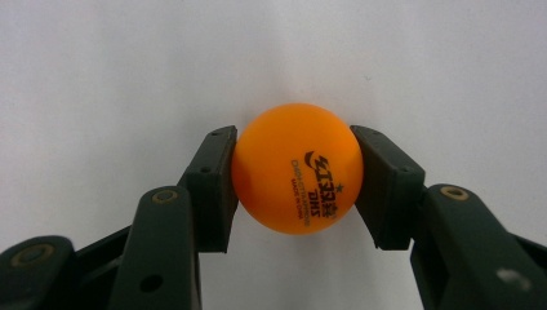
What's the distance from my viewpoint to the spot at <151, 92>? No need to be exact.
4 inches.

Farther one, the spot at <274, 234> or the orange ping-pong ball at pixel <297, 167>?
The spot at <274, 234>.

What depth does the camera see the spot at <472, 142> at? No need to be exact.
4 inches.

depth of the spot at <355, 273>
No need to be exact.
4 inches.

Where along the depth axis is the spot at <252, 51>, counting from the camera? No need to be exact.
4 inches.

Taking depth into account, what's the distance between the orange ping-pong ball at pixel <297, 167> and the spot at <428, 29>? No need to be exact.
3 inches.

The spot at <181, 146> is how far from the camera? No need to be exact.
4 inches.

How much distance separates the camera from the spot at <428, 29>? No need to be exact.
4 inches.

